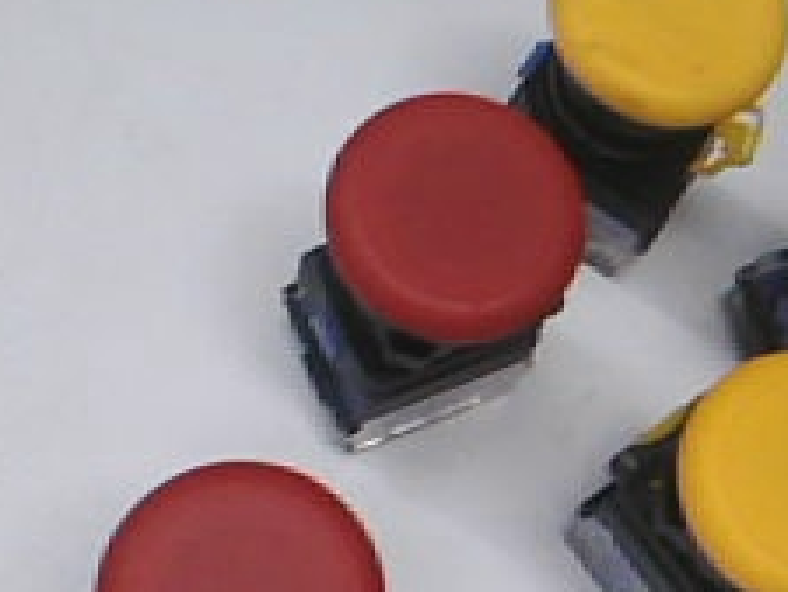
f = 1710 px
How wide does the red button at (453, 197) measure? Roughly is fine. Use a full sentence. The estimated width of the red button at (453, 197) is 0.04 m.
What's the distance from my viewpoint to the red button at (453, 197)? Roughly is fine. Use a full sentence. The estimated depth of the red button at (453, 197) from the camera is 0.25 m.
